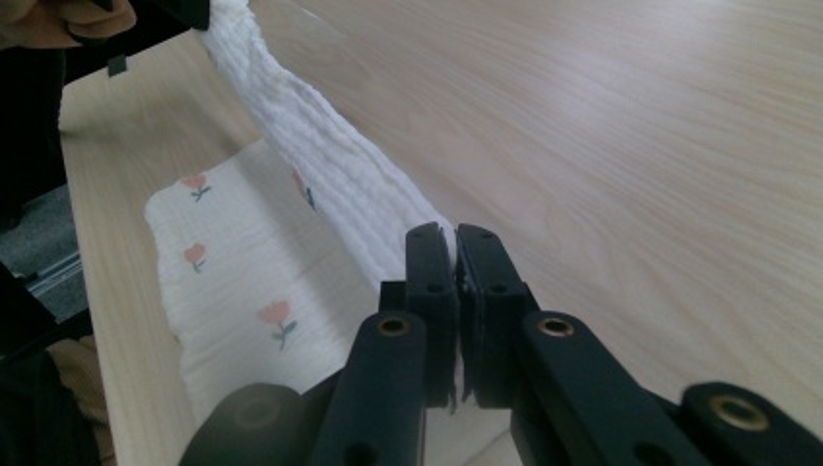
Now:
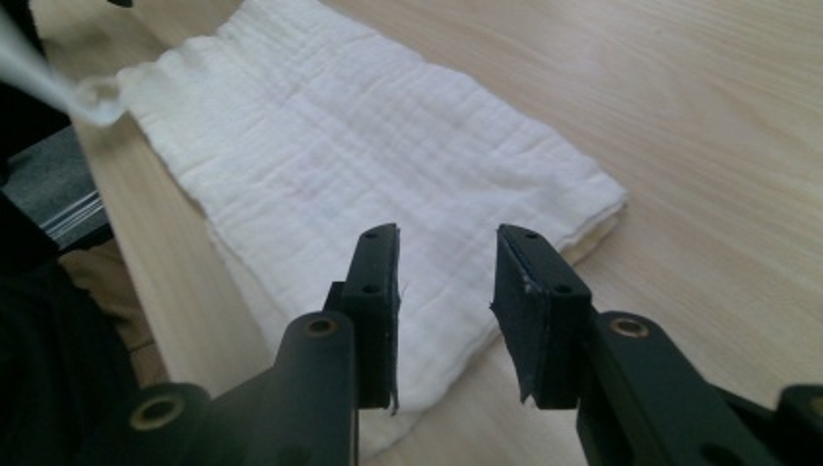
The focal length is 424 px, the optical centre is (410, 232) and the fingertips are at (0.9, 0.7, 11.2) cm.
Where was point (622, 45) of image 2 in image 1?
[567, 208]
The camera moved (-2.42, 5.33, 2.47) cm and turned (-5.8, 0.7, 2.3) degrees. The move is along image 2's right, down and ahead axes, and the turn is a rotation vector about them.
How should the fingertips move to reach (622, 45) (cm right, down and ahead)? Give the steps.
Same point in image 1: (567, 208)
Lens distortion: small
Without the rotation = (567, 208) rotated by (5.8, -0.7, -2.3) degrees = (561, 158)
Disparity in y = 158 - 45 = 113 px
Pixels from centre = 158 - 232 = -74 px
Depth = (focal length * move down - pixels from centre * move ahead) / disparity = (424 * 5.33 - (-74) * 2.47) / 113 = (2259.92 - (-182.78)) / 113 = 2442.7 / 113 = 21.6 cm
Right of the camera = (x - centre x) * depth / focal length = (622 - 410) * 21.6 / 424 = 10.8 cm
Down from the camera = (y - centre y) * depth / focal length = (45 - 232) * 21.6 / 424 = -9.5 cm
From the fingertips = (right, down, depth) - fingertips = (10.8, -9.5, 21.6) - (0.9, 0.7, 11.2) = (9.9, -10.2, 10.4) cm
Would closing now pinch that exact spot? no
